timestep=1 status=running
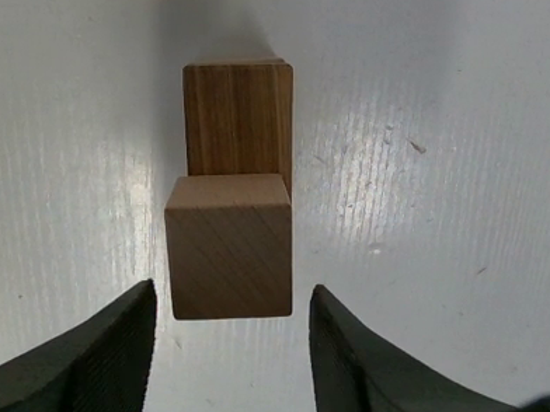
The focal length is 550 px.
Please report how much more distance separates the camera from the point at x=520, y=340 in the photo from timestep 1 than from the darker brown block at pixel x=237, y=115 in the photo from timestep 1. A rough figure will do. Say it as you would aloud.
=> seventy-nine millimetres
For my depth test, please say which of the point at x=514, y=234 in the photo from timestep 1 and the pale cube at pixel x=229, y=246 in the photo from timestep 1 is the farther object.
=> the point at x=514, y=234 in the photo from timestep 1
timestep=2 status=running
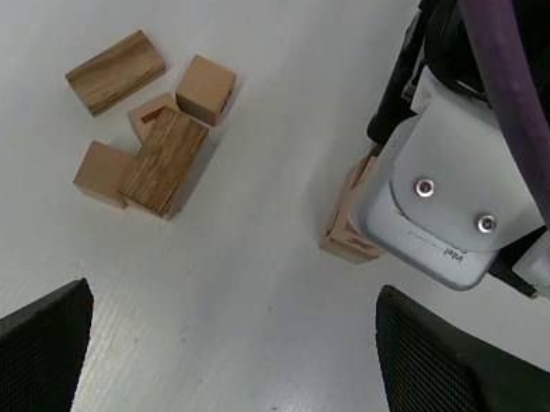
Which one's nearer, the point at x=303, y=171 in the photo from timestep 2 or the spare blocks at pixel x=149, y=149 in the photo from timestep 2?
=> the spare blocks at pixel x=149, y=149 in the photo from timestep 2
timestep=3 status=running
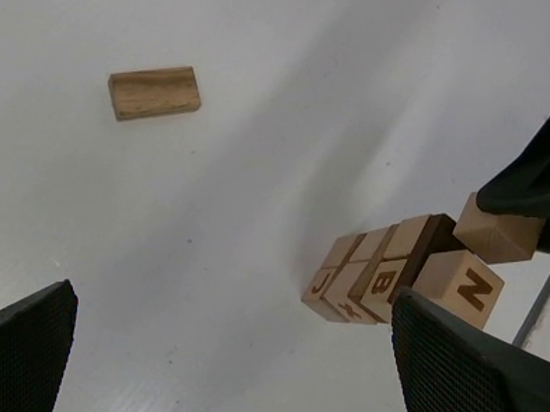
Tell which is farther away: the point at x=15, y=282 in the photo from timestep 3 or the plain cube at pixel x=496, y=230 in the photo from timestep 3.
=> the point at x=15, y=282 in the photo from timestep 3
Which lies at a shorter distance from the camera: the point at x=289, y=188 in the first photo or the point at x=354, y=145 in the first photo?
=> the point at x=289, y=188 in the first photo
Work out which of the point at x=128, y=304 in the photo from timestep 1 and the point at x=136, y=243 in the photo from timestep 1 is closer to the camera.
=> the point at x=128, y=304 in the photo from timestep 1
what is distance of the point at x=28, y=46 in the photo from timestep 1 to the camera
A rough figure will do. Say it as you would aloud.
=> one hundred eighty-three millimetres
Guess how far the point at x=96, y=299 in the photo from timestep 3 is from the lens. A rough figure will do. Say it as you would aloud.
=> three hundred fifty-seven millimetres
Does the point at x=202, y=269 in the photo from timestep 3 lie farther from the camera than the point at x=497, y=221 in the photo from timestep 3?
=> yep
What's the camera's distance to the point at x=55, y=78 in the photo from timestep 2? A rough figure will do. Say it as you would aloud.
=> three hundred sixty-six millimetres
